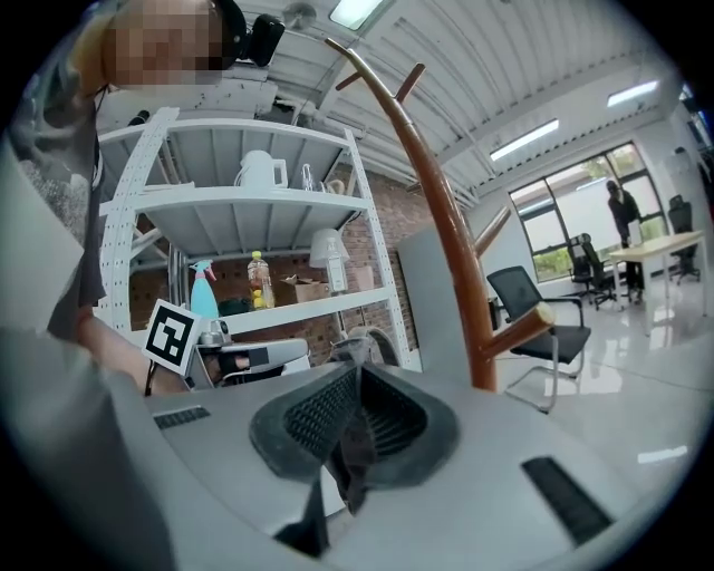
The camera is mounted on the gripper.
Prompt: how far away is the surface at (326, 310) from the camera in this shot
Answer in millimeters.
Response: around 540 mm

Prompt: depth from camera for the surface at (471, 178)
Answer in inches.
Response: around 109.1 in

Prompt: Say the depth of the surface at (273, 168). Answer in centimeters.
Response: around 60.5 cm

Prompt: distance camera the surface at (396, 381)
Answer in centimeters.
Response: around 8.0 cm

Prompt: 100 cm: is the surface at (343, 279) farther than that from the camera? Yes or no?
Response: no

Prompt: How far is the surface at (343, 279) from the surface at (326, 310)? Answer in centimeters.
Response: around 15.0 cm

